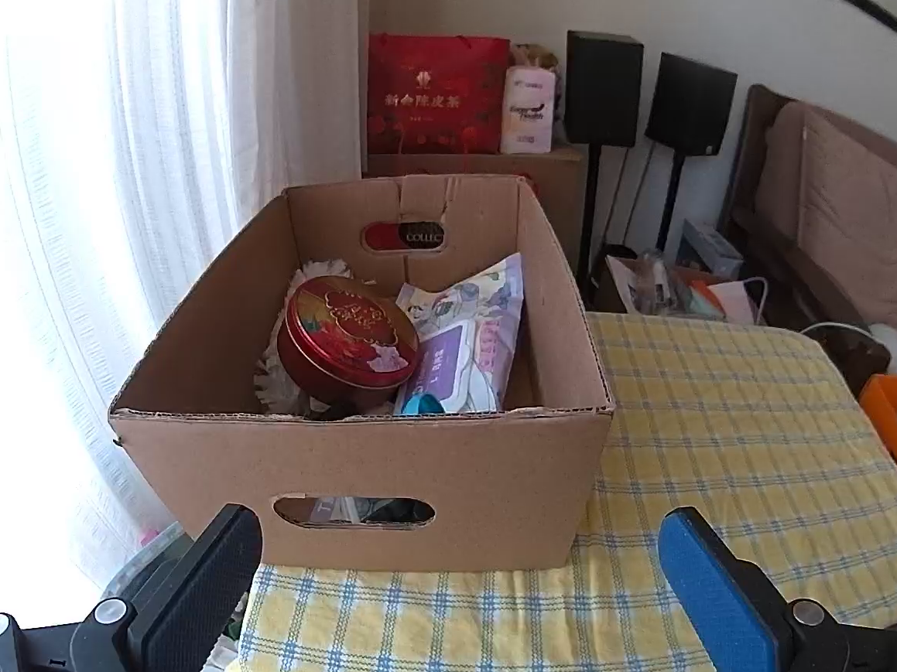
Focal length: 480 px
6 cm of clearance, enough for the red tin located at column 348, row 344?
nope

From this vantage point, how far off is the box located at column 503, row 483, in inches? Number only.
8.7

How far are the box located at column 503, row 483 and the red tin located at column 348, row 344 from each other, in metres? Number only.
0.174

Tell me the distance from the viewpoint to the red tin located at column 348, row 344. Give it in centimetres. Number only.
34.2

